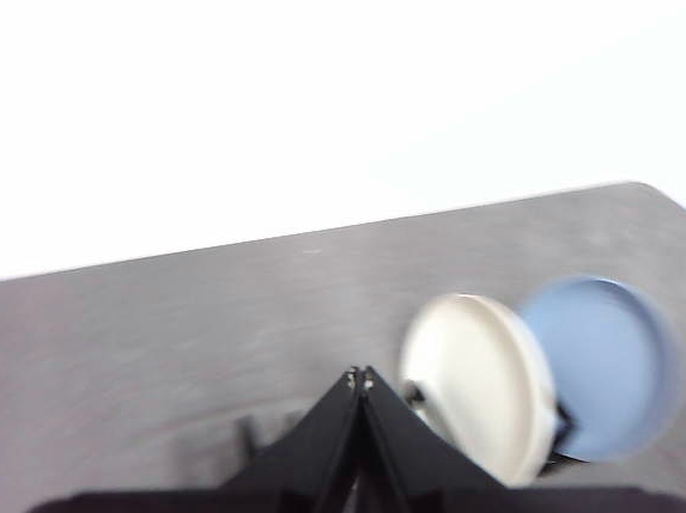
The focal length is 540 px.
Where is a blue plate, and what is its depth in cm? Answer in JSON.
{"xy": [609, 347], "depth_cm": 60.1}
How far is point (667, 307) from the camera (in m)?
0.83
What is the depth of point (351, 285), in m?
0.82
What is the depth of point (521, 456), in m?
0.50
